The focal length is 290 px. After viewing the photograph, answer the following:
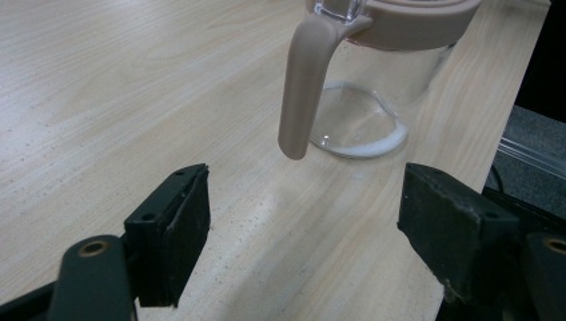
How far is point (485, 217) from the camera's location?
0.066m

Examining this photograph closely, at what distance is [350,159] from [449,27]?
90mm

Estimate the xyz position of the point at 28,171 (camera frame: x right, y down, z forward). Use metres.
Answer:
(-0.145, 0.006, 0.164)

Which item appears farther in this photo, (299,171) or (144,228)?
(299,171)

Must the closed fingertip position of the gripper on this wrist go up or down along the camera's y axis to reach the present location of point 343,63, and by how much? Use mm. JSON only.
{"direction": "up", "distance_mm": 56}

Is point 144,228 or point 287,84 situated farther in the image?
point 287,84

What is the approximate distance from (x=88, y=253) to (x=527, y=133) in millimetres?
1282

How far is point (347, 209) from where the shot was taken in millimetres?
164

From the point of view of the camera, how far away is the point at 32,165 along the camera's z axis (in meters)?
0.167

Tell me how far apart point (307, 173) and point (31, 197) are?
6.00 inches

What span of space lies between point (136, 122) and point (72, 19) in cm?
16.5

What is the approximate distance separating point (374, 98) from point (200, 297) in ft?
0.440

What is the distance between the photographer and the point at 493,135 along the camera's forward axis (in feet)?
0.682

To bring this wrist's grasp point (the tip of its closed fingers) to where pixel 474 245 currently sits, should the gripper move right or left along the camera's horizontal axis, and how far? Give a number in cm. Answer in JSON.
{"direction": "right", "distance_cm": 3.5}

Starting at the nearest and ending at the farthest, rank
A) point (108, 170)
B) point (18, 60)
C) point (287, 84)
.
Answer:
point (287, 84), point (108, 170), point (18, 60)

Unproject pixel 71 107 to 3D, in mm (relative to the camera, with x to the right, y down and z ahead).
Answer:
(-146, -36, 198)

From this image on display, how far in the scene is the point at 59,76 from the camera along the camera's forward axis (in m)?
0.217

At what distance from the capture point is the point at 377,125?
0.180 metres

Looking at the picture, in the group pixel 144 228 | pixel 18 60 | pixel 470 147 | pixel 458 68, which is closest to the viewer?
pixel 144 228

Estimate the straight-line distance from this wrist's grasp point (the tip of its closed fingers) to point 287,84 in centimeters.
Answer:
4.4

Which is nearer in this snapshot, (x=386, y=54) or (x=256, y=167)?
(x=386, y=54)

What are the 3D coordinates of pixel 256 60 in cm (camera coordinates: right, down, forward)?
(-2.2, -8.5, 24.8)

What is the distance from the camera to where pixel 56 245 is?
141mm

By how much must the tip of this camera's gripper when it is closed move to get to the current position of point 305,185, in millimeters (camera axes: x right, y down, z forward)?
(3, 7, 59)

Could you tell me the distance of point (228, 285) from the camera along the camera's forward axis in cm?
13.5

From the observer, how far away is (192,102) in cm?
21.0
